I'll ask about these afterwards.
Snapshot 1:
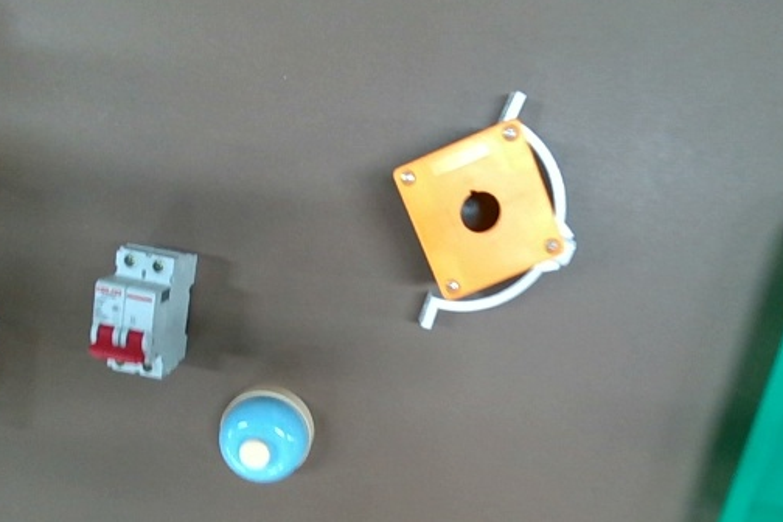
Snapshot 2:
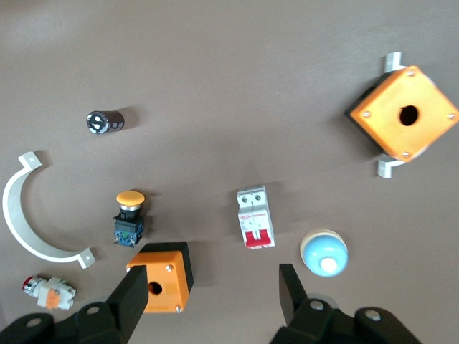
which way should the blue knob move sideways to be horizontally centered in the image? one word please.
Left
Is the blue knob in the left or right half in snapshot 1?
Left
